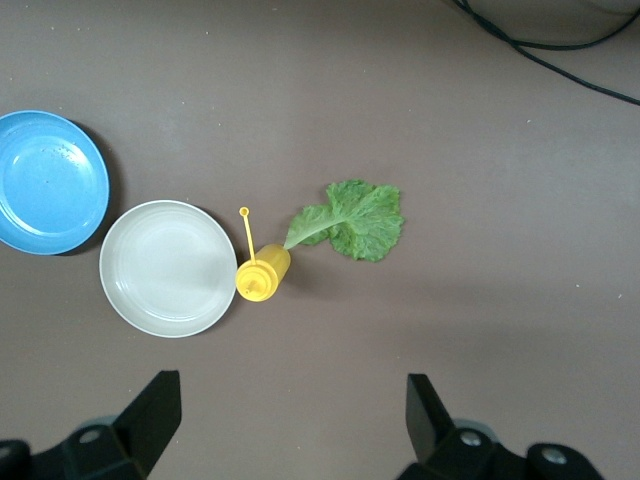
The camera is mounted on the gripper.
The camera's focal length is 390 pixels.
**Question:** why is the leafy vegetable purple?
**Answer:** it's green, not purple

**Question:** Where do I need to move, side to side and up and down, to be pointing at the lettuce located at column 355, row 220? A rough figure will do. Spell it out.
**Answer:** Six centimetres to the right and five centimetres up.

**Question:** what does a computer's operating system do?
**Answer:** it manages the hardware and lets other programs run.

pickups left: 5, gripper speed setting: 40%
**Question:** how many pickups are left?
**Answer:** 5 pickups

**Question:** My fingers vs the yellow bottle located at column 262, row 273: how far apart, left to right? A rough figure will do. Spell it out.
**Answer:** Five centimetres to the left.

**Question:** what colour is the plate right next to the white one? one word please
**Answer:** blue

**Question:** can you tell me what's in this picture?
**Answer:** a blue plate, a white plate, a yellow bottle and a green leaf sit on a grey surface, with black gripper parts at the bottom and black cables in a top corner.

